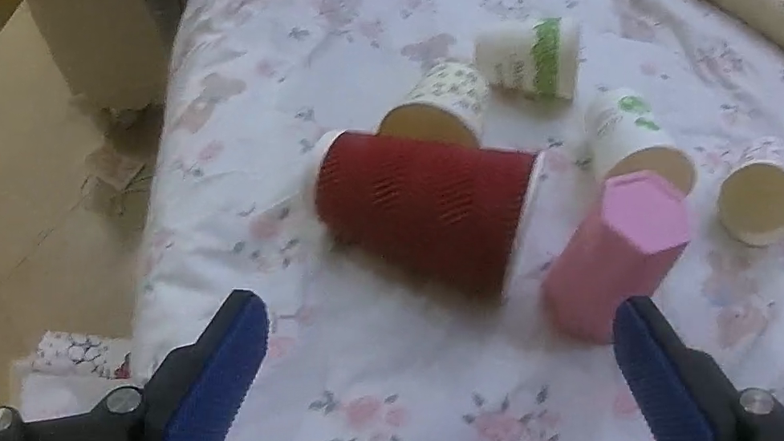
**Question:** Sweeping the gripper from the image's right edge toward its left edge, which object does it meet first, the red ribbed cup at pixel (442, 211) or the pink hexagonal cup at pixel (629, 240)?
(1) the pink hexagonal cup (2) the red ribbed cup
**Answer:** (1)

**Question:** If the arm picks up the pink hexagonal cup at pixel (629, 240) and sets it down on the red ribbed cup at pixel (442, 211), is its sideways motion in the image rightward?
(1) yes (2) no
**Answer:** (2)

